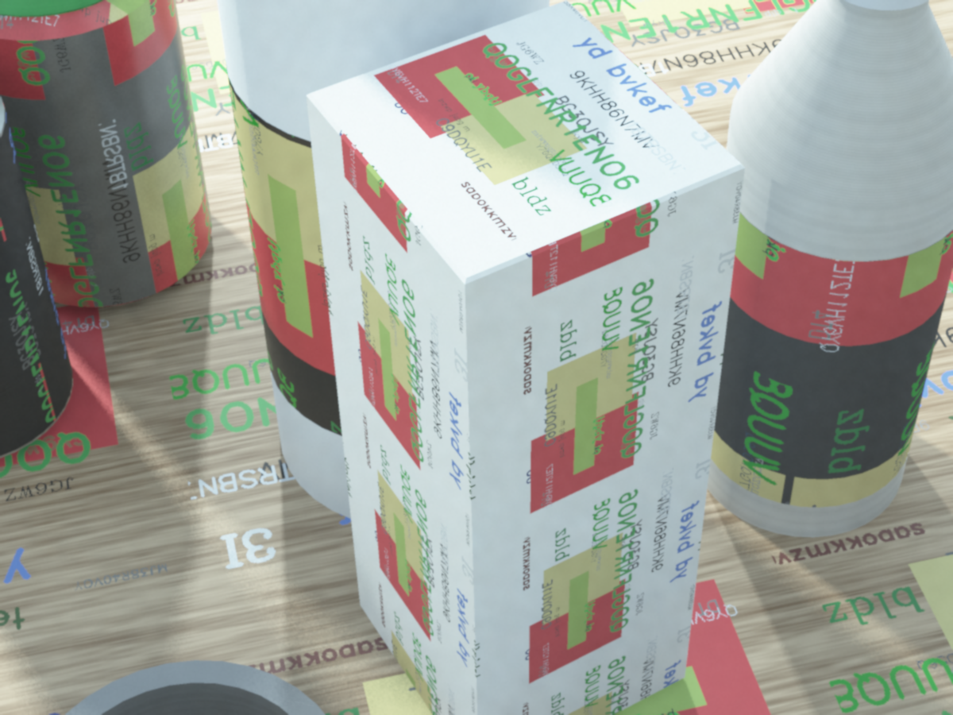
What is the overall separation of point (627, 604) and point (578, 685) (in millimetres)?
31

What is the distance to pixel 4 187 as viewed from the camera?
1.762 ft

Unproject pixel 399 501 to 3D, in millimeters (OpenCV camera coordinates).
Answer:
(-20, 38, 474)

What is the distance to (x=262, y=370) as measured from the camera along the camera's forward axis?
0.625 m

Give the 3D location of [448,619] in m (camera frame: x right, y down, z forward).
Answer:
(-0.007, 0.068, 0.475)

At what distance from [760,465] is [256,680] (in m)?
0.165

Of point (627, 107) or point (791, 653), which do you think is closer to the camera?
point (627, 107)

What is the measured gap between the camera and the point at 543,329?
1.289 feet

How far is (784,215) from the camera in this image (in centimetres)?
48.3

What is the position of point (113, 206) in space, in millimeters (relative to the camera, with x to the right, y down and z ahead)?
(-122, -51, 609)

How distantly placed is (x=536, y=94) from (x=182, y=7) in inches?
15.66

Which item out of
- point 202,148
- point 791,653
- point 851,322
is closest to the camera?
point 851,322

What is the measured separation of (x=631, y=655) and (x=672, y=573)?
3.2 centimetres

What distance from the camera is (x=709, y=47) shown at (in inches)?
29.42

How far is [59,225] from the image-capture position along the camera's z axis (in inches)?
24.09

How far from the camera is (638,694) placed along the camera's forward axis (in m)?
0.527

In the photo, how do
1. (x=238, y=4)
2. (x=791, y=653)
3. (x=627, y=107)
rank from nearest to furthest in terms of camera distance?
(x=627, y=107) → (x=238, y=4) → (x=791, y=653)

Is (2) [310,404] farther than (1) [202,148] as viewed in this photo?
No

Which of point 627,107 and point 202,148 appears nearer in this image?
point 627,107

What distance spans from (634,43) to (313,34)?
1.083 feet

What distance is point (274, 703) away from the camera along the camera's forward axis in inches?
19.84

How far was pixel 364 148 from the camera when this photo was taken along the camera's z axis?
39.9 centimetres

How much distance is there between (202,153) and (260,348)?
0.361 feet
